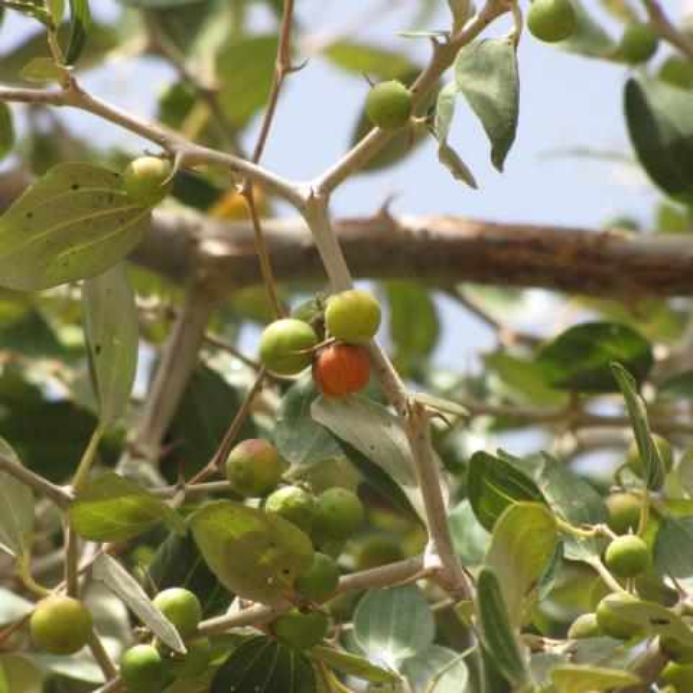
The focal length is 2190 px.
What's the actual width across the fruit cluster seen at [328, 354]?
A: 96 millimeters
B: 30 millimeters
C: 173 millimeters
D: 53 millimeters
B: 30 millimeters

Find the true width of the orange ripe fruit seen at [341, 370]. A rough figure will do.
14 millimeters

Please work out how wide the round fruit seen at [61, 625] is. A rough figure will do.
14 millimeters

